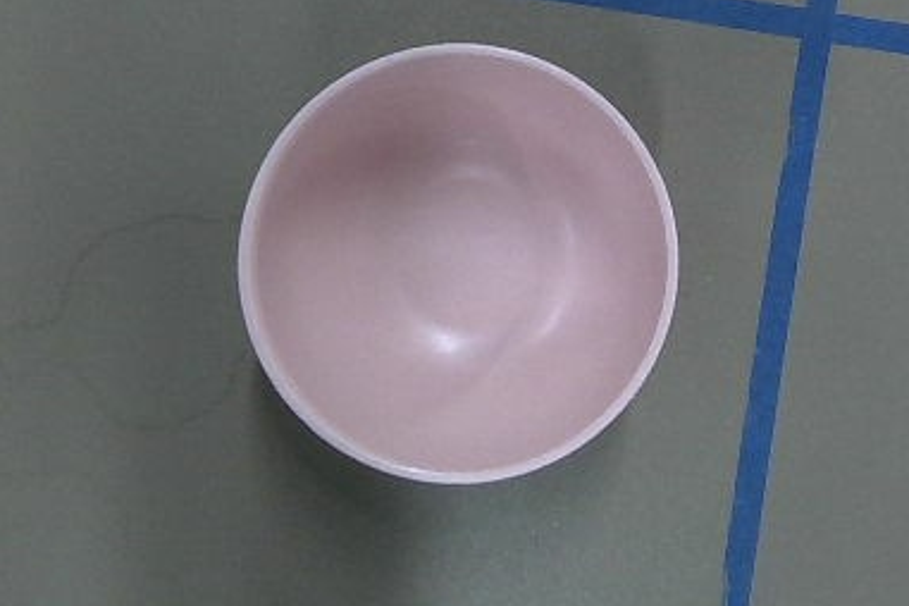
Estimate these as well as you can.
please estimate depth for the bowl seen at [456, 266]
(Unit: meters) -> Around 0.362 m.
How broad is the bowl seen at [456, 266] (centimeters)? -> Probably around 12.2 cm.
